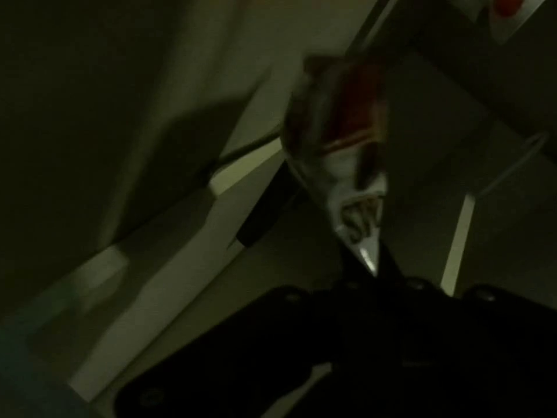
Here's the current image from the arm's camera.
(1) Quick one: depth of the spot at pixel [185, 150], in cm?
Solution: 22.6cm
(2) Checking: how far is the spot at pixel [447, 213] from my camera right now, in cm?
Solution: 48.4cm
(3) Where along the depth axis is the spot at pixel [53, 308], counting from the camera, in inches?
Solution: 7.7in
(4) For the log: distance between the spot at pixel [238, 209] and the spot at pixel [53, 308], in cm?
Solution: 22.1cm
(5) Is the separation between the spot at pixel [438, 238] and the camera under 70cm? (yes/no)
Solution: yes
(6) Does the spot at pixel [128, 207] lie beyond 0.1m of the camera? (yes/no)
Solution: yes
